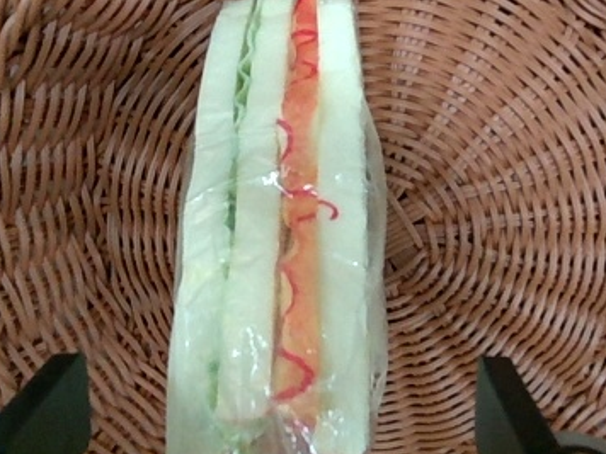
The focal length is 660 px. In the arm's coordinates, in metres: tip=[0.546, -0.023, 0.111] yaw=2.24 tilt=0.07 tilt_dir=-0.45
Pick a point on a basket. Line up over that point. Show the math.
Basket: at (594, 94)
Where the gripper would land: (287, 366)
Error right in the image ≈ 0.102 m
Error up in the image ≈ 0.057 m
Image right, in the arm's axes = (cos(yaw), sin(yaw)) = (cos(2.24), sin(2.24)) = (-0.620, 0.784)
Image up, in the arm's axes = (-sin(yaw), cos(yaw)) = (-0.784, -0.620)
Move = error right × image right + error up × image up = 0.102 × (-0.620, 0.784) + 0.057 × (-0.784, -0.620) = (-0.108, 0.045) m
Target = tip + move = (0.546, -0.023) + (-0.108, 0.045) = (0.438, 0.022) m
Distance to move = √((-0.108)² + 0.045²) = 0.117 m
Lined up to begin with (within 0.02 m)? 0.117 ≥ 0.02, so no
